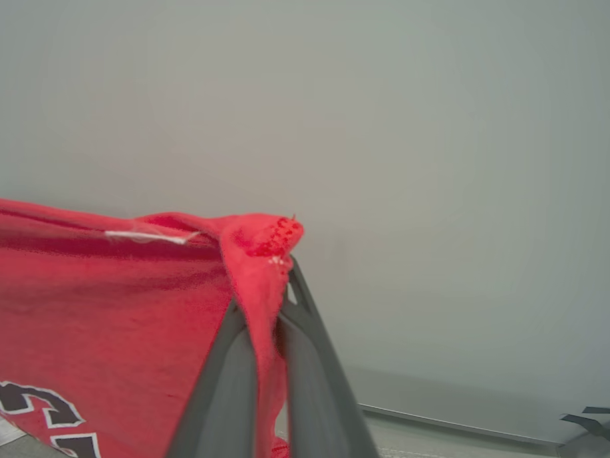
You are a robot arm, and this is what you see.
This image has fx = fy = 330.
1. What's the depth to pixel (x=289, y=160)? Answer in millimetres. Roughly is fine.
267
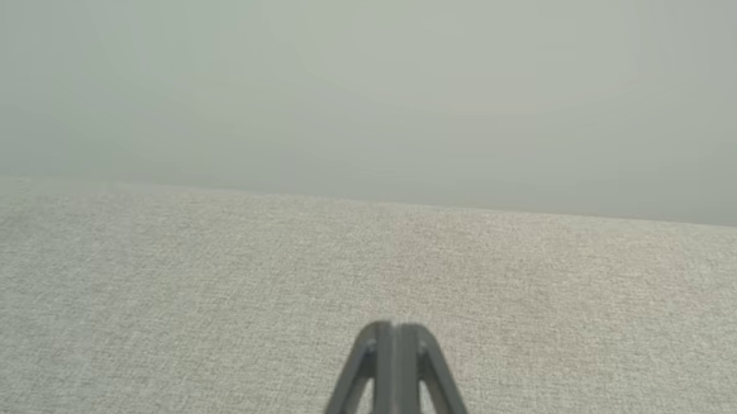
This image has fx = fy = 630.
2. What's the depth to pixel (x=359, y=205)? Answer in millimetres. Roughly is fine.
481
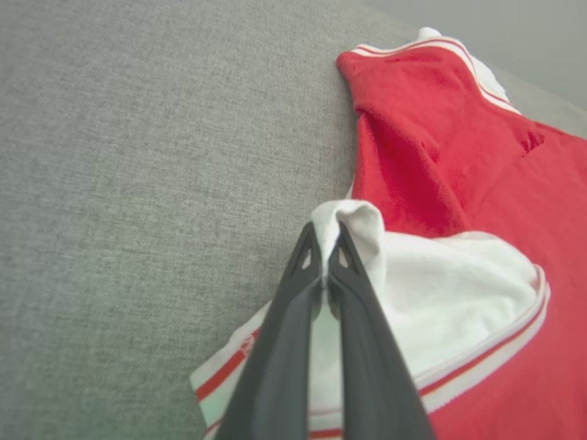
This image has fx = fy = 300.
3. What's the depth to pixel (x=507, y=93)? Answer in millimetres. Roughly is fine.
274
